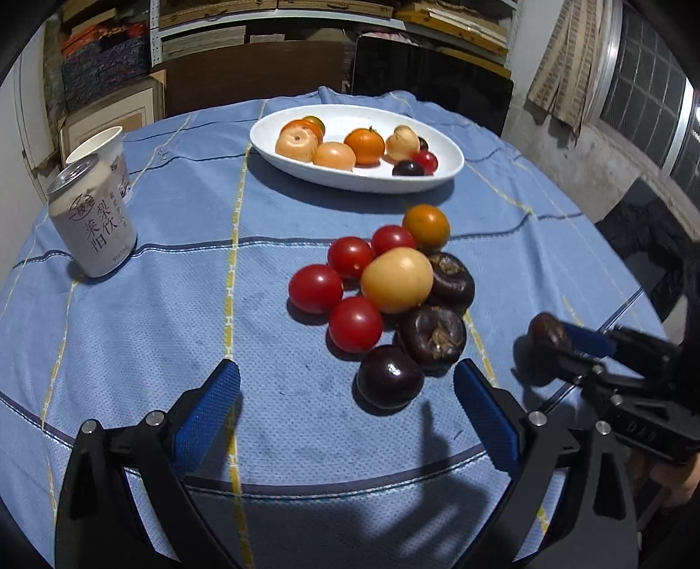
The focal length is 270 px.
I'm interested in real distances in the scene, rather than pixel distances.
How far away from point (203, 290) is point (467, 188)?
305mm

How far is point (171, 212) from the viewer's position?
0.682ft

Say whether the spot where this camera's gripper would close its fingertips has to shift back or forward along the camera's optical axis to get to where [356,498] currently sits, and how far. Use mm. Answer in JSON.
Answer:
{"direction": "back", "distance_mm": 29}

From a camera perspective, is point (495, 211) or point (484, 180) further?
point (484, 180)

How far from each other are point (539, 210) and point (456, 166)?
15.5 cm

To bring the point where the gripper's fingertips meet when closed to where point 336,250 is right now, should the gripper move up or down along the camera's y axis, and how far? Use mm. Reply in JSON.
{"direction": "up", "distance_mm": 58}

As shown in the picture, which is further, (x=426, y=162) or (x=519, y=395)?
(x=426, y=162)

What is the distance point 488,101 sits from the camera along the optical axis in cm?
111.4

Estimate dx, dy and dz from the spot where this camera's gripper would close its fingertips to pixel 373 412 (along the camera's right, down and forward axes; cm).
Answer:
(1.5, 3.1, 0.0)

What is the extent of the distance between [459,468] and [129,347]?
0.689 ft

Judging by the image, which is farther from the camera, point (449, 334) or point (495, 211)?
point (495, 211)

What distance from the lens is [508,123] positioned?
1.266 meters

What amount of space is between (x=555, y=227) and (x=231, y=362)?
1.284ft

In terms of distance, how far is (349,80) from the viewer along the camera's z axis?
39.37 inches

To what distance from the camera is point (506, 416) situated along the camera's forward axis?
0.221 ft

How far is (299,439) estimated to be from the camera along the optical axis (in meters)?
0.118

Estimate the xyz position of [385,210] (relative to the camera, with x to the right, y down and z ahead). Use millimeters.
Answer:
(36, -72, 238)

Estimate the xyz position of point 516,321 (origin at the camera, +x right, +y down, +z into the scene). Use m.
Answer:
(0.132, 0.026, 0.177)

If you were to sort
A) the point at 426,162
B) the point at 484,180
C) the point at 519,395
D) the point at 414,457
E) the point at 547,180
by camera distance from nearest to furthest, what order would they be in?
the point at 414,457 → the point at 519,395 → the point at 426,162 → the point at 484,180 → the point at 547,180

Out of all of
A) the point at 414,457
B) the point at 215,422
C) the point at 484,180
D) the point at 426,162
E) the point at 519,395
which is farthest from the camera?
the point at 484,180

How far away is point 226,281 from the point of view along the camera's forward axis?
0.170 metres

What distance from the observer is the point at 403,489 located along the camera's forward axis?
105mm

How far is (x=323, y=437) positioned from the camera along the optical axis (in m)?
0.120

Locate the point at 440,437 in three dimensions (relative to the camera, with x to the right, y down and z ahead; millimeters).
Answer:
(51, 81, 124)

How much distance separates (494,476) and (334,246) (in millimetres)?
173

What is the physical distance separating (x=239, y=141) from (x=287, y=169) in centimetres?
16.4

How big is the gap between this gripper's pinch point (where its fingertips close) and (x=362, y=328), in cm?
1.8
